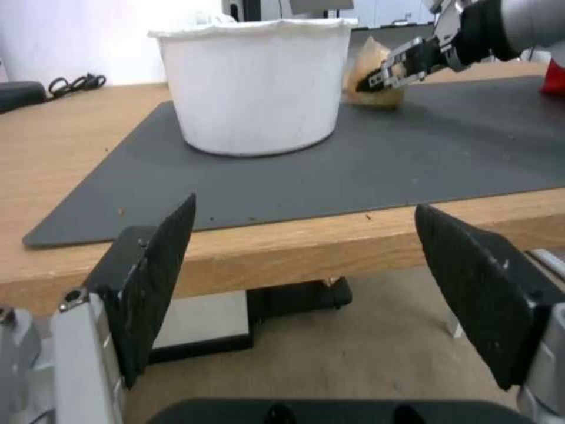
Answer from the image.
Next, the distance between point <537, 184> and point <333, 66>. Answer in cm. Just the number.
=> 19.3
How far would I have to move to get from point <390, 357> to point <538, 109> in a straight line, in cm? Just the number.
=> 85.0
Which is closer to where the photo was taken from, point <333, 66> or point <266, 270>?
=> point <266, 270>
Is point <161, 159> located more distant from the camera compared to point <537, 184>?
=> yep
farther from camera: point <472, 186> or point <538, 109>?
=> point <538, 109>
